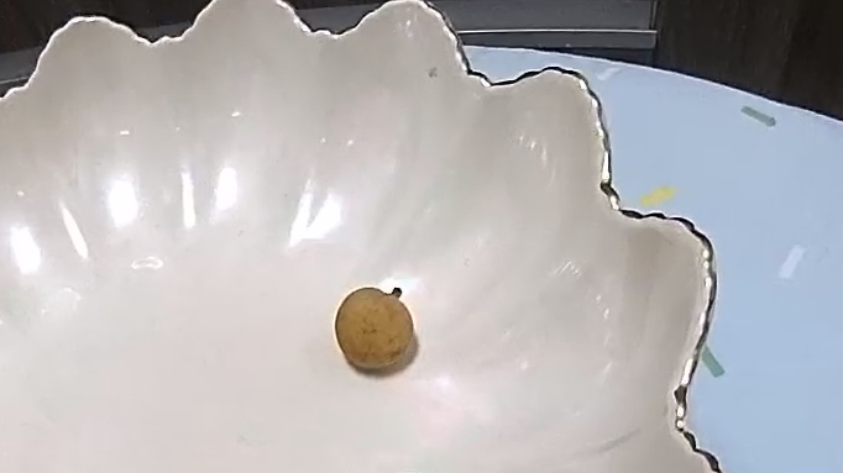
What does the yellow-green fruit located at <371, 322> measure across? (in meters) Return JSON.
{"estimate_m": 0.022}
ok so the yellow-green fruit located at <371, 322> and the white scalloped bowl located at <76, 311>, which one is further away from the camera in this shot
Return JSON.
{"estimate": "white scalloped bowl"}
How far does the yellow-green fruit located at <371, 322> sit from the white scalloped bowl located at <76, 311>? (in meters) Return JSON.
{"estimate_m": 0.110}
